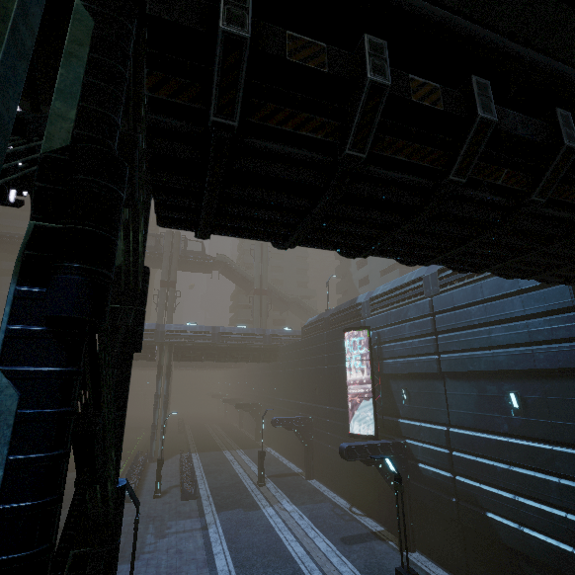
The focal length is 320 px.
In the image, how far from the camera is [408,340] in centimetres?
1712

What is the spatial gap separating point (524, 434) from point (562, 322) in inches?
165

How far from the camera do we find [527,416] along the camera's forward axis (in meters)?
11.0

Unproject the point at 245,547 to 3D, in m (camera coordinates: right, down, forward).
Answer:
(-2.09, 12.92, 15.25)

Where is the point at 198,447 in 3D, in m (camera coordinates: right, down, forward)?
(-11.17, 19.95, 38.71)

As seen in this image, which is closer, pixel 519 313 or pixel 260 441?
pixel 519 313

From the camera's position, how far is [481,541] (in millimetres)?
12094

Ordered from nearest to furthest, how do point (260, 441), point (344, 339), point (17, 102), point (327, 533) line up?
point (17, 102), point (327, 533), point (344, 339), point (260, 441)

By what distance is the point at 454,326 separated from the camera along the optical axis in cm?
1408

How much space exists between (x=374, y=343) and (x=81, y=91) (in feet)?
63.0

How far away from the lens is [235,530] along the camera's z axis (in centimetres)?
1708

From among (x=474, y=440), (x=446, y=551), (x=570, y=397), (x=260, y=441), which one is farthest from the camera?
(x=260, y=441)

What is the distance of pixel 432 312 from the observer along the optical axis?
15528mm

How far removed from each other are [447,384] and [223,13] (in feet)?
51.4

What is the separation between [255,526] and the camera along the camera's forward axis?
17.6 metres

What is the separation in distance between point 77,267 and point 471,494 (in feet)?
52.5

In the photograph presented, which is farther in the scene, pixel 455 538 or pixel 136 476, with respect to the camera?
pixel 136 476

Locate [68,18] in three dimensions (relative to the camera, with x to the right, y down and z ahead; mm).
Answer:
(-2566, -3142, 3780)

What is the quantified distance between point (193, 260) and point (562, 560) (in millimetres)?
49201

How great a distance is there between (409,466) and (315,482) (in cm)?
1210

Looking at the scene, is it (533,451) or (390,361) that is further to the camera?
(390,361)

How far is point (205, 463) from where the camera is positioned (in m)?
30.9

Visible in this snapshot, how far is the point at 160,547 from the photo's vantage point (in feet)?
50.0
